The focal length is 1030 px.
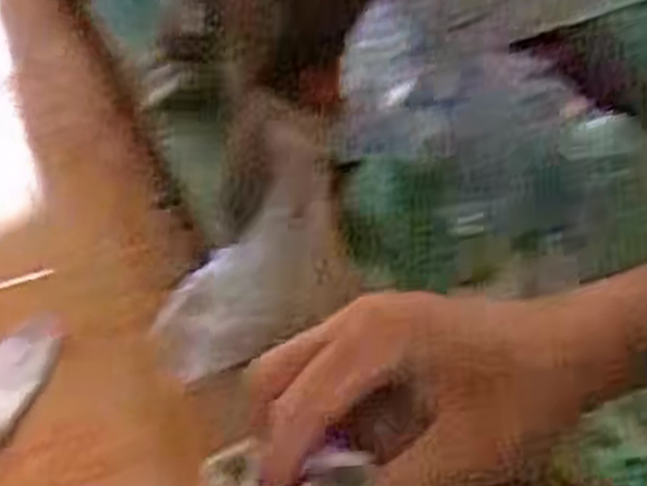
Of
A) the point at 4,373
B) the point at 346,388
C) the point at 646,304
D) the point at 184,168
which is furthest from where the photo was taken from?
the point at 184,168

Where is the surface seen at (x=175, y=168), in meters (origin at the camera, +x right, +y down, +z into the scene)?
(-0.204, -0.102, 1.401)

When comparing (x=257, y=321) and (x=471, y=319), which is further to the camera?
(x=257, y=321)

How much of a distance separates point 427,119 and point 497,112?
62 millimetres

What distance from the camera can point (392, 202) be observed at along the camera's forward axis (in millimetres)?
831

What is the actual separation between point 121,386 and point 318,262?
50.3 cm

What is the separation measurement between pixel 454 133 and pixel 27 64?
130.1 centimetres

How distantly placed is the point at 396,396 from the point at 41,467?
915 millimetres

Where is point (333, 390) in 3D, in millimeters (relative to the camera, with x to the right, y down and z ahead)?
(4, 53, 370)

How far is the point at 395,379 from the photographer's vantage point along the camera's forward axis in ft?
1.211

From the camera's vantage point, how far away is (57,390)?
1.232 metres

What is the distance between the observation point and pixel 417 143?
31.26 inches

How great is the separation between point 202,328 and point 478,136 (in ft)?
1.283

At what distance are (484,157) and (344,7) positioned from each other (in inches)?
18.39

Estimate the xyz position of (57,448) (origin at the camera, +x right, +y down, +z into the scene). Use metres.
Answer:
(-0.316, 0.246, 1.195)

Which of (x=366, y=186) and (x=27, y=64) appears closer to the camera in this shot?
(x=366, y=186)

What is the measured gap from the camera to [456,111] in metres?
0.782

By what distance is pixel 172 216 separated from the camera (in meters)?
1.484

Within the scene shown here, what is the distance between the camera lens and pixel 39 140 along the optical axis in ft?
6.584

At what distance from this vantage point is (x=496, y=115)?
807mm

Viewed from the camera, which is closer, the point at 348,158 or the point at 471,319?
the point at 471,319

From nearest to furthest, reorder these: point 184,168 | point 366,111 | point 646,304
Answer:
1. point 646,304
2. point 366,111
3. point 184,168

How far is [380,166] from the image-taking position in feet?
2.620
